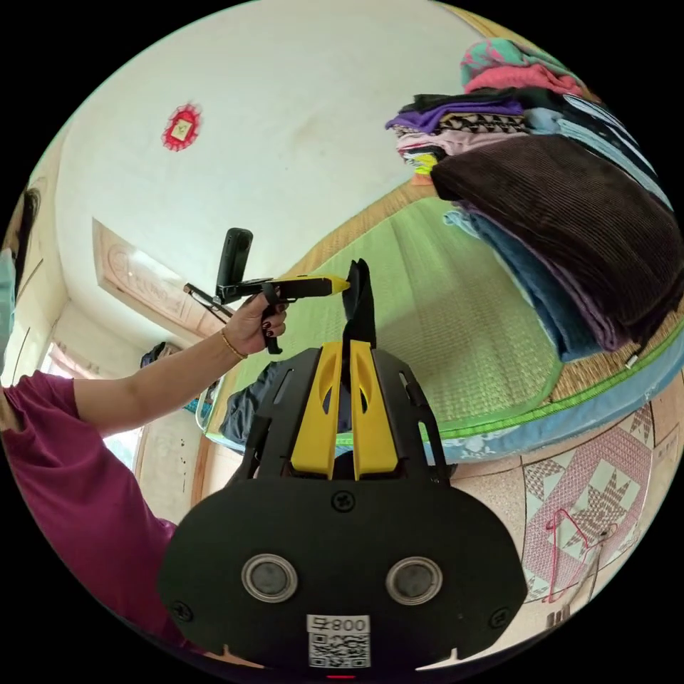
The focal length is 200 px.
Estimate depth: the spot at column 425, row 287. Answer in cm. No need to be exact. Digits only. 63
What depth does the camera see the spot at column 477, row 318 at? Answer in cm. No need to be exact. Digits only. 45
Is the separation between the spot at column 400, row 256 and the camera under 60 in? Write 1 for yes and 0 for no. 1
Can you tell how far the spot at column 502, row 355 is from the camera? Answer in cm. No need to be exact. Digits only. 37
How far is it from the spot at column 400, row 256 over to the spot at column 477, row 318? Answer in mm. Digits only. 475
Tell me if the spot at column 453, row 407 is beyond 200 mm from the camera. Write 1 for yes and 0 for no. 1
